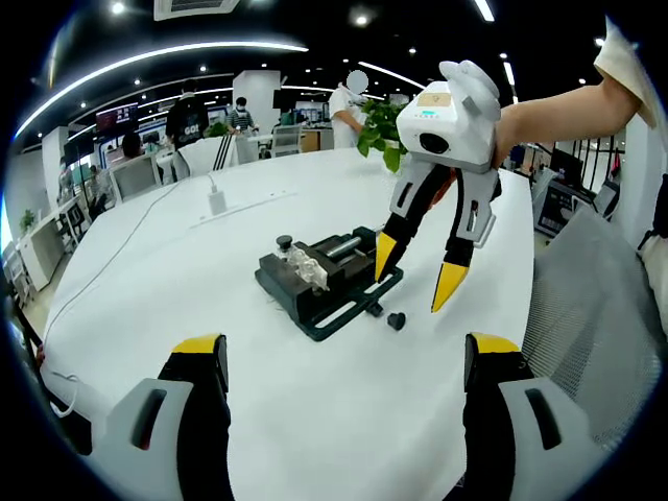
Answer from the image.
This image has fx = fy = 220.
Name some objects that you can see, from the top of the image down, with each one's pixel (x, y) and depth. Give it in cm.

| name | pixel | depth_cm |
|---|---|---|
| computer monitor | [283, 99] | 330.9 |
| green potted plant | [218, 128] | 237.1 |
| green potted plant | [379, 132] | 70.0 |
| grey mesh chair | [286, 140] | 290.1 |
| small black knob | [432, 143] | 13.8 |
| white power adapter | [217, 204] | 43.9 |
| small black knob | [284, 242] | 23.4 |
| crumpled clear plastic | [308, 268] | 22.2 |
| small black knob | [375, 309] | 22.3 |
| small black knob | [397, 320] | 20.6 |

